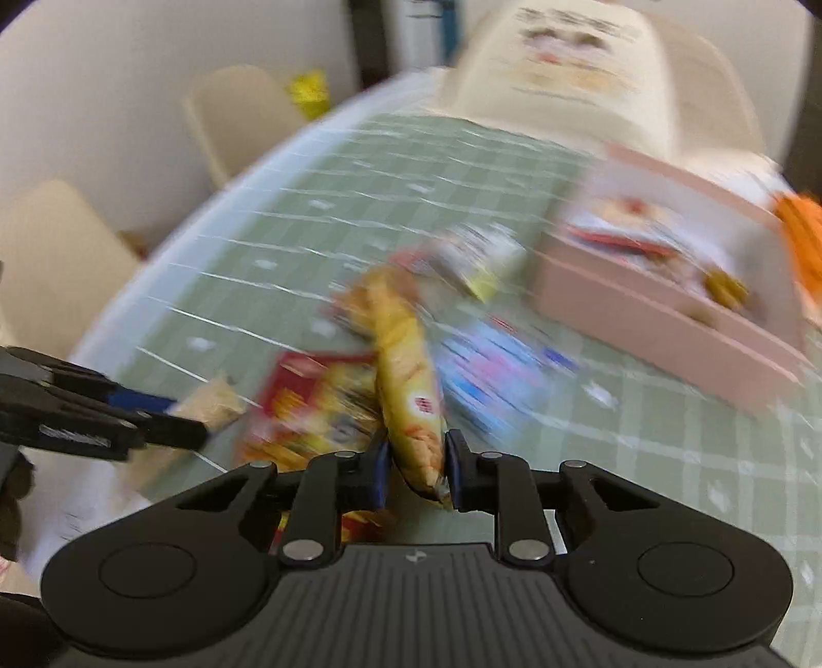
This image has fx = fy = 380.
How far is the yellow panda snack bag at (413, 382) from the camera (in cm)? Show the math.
True size ~ 2.0 cm
Edges: (378, 389), (436, 378)
Apparent size = sqrt((436 - 378)**2 + (389 - 378)**2) = 59 px
Distance from the camera = focal length * true size / apparent size = 380 * 2.0 / 59 = 12.9 cm
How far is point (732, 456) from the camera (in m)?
0.174
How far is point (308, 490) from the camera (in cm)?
7.5
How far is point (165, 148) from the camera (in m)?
1.421
